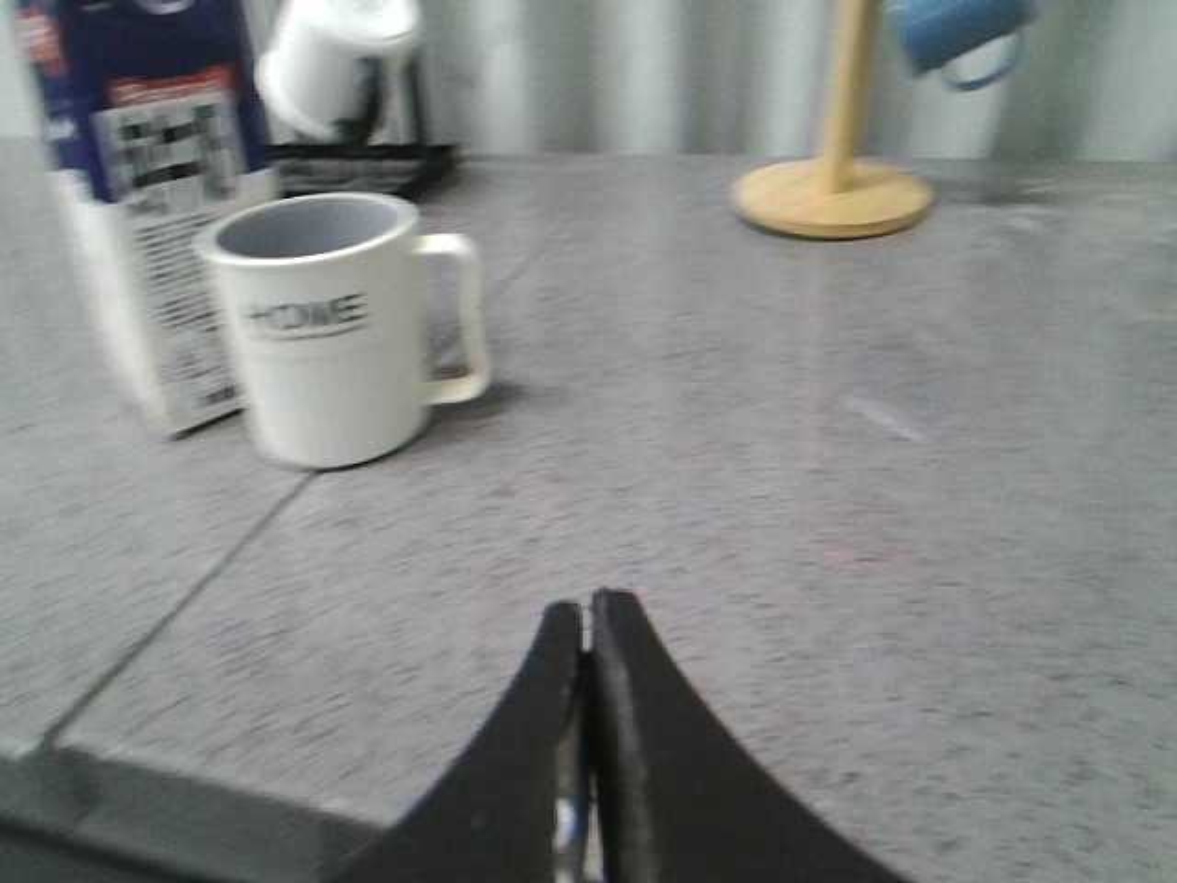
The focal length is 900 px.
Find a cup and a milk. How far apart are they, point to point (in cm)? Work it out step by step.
Cup: pixel (330, 333), depth: about 34.6 cm
Milk: pixel (157, 240), depth: about 37.8 cm
Offset in the image plane: about 9.1 cm
Depth offset = 37.8 - 34.6 = 3.2 cm
Straight-line distance = sqrt(offset in the image plane^2 + depth offset^2) = sqrt(9.1^2 + 3.2^2) = 9.6 cm
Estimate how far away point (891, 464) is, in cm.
35.8
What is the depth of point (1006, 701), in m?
0.25
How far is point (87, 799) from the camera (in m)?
0.28
